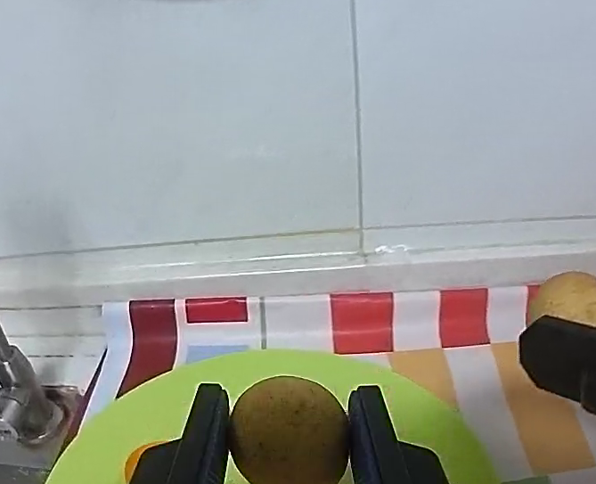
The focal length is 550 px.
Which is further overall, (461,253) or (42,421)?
(461,253)

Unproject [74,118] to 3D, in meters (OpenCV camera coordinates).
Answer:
(-0.139, -0.078, 0.317)

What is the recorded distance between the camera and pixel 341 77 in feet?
1.01

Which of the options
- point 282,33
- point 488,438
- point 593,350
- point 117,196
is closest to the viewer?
point 593,350

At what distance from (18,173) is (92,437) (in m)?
0.18

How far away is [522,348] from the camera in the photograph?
12.3 centimetres

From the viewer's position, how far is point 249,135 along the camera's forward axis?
32.6 cm

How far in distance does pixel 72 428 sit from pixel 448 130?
298 millimetres

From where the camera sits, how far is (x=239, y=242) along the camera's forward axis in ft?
1.19

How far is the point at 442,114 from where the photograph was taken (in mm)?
318

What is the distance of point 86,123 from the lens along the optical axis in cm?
31.9

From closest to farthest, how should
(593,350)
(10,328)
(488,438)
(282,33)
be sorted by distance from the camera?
(593,350)
(488,438)
(282,33)
(10,328)

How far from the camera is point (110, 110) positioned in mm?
315

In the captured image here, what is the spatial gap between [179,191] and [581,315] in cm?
27.2

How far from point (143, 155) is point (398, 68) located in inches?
6.45

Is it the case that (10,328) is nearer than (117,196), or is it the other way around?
(117,196)

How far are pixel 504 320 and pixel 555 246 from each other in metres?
0.07

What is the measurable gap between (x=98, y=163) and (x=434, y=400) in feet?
0.81

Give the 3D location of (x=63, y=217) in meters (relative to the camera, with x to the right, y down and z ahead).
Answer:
(-0.160, -0.018, 0.352)

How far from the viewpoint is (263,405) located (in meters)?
0.11

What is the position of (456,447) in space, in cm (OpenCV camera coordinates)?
(7.8, 10.0, 24.7)

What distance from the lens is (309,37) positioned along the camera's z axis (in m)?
0.30
